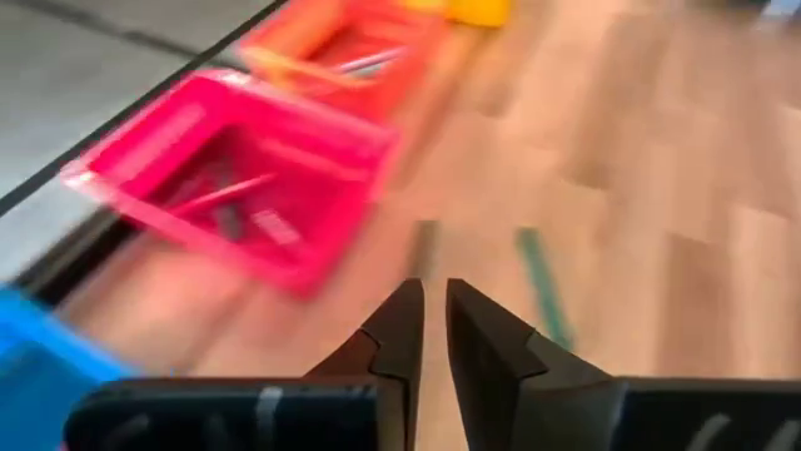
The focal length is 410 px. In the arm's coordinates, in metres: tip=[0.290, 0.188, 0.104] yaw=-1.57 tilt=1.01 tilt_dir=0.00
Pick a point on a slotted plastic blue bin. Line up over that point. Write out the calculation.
Slotted plastic blue bin: at (54, 365)
Going straight down, the gripper lands at: (423, 413)
Offset right in the picture ≈ -0.192 m
Offset up in the picture ≈ 0.019 m
Picture right, in the arm's axes = (cos(yaw), sin(yaw)) = (cos(-1.57), sin(-1.57)) = (0.001, -1.000)
Picture up, in the arm's axes = (-sin(yaw), cos(yaw)) = (1.000, 0.001)
Move = offset right * picture right + offset up * picture up = -0.192 * (0.001, -1.000) + 0.019 * (1.000, 0.001) = (0.019, 0.192) m
Goal = tip + move = (0.290, 0.188) + (0.019, 0.192) = (0.309, 0.380) m
Length of the move = sqrt(0.019^2 + 0.192^2) = 0.193 m
Lined up already (within 0.02 m)? 0.193 >= 0.02, so no
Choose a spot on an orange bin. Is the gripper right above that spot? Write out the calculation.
Orange bin: at (341, 50)
Going straight down, the gripper lands at: (423, 413)
Offset right in the picture ≈ -0.071 m
Offset up in the picture ≈ 0.316 m
Picture right, in the arm's axes = (cos(yaw), sin(yaw)) = (cos(-1.57), sin(-1.57)) = (0.001, -1.000)
Picture up, in the arm's axes = (-sin(yaw), cos(yaw)) = (1.000, 0.001)
Move = offset right * picture right + offset up * picture up = -0.071 * (0.001, -1.000) + 0.316 * (1.000, 0.001) = (0.316, 0.071) m
Goal = tip + move = (0.290, 0.188) + (0.316, 0.071) = (0.606, 0.259) m
Length of the move = sqrt(0.316^2 + 0.071^2) = 0.324 m
Lined up (within 0.02 m)? 0.324 >= 0.02, so no
